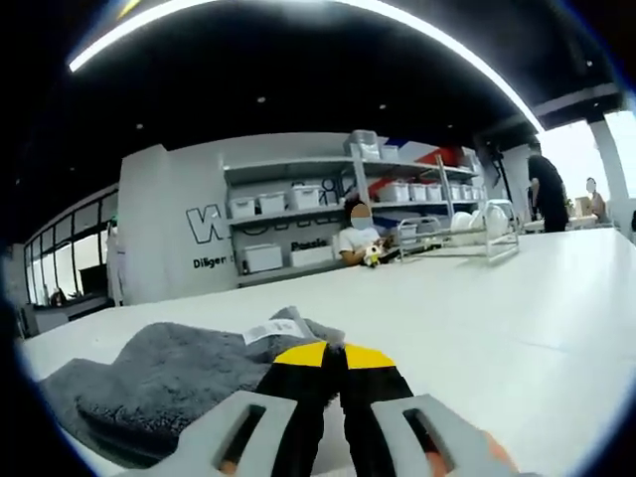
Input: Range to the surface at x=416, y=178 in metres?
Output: 3.37 m
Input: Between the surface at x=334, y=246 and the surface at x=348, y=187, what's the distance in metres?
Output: 1.04 m
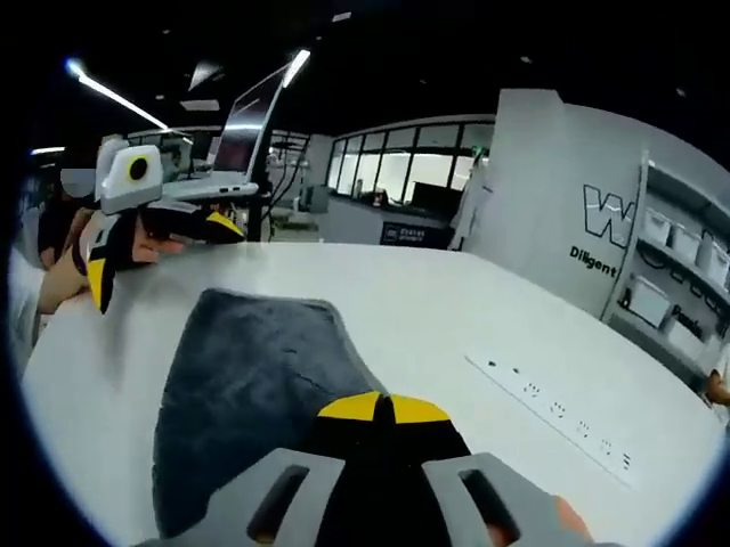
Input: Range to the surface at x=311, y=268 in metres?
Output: 0.42 m
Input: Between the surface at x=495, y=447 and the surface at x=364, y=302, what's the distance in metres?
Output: 0.25 m
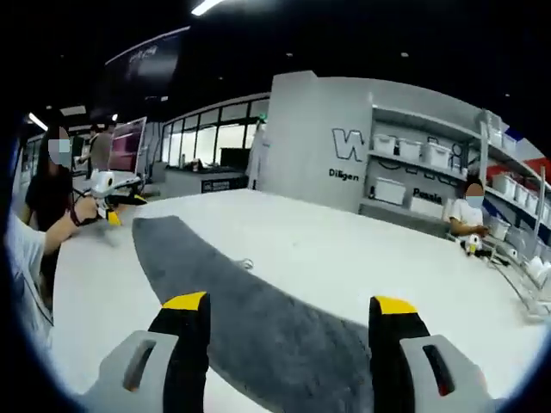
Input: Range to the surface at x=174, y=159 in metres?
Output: 5.34 m
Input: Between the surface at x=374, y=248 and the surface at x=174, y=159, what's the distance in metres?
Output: 6.73 m
